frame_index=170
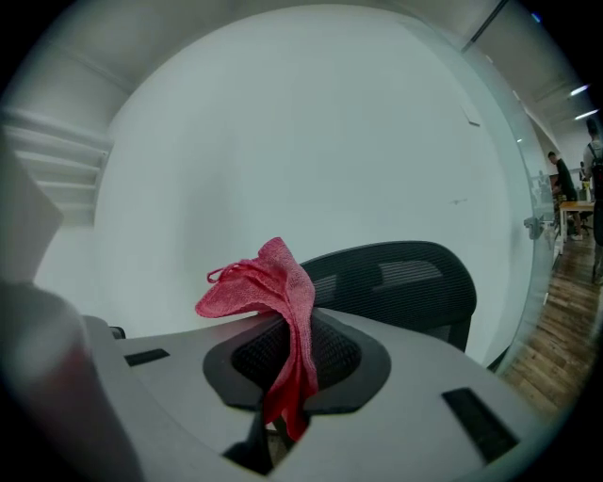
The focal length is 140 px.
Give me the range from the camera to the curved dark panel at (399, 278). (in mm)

Approx. 164 mm

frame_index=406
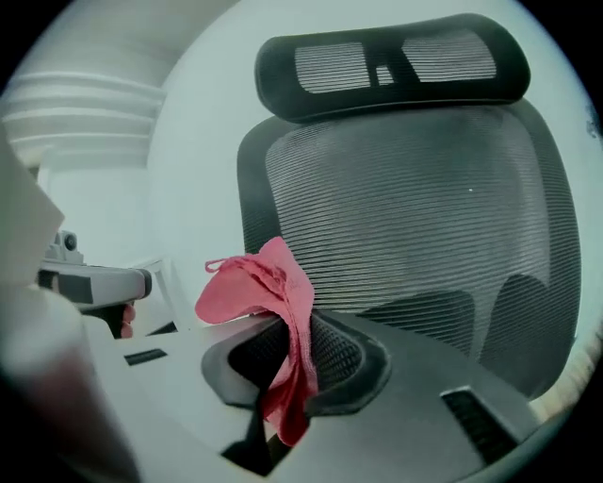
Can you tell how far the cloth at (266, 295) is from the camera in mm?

Approx. 99 mm

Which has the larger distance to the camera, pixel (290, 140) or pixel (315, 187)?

Pixel (290, 140)

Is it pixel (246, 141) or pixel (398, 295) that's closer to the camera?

Pixel (398, 295)

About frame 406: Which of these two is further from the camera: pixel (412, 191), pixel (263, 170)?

Pixel (263, 170)

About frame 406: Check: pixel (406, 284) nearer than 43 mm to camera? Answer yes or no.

No

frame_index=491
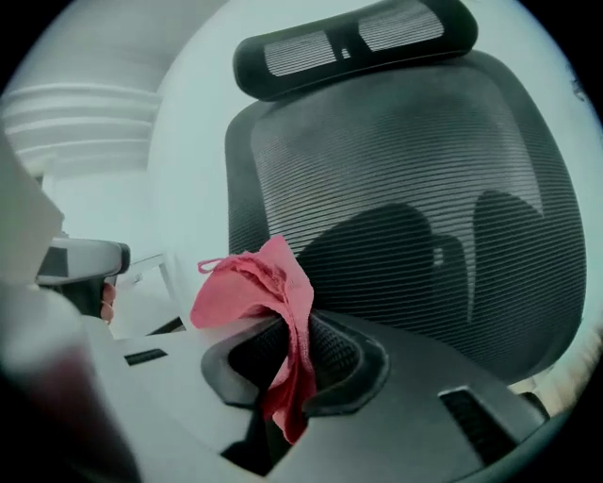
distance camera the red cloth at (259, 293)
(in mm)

Approx. 104 mm

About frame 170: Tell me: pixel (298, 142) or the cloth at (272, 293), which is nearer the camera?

The cloth at (272, 293)

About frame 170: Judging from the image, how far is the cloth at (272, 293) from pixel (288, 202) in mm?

Approx. 238 mm

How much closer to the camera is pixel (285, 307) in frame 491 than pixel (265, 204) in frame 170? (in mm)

216 mm

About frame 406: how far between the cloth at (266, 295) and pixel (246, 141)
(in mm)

Approx. 235 mm

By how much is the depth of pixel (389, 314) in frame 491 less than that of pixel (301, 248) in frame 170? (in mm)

210 mm

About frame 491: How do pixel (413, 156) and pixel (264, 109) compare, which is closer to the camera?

Pixel (413, 156)

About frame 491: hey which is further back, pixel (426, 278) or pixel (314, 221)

Pixel (314, 221)

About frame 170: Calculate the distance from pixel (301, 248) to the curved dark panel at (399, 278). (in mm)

Approx. 197 mm

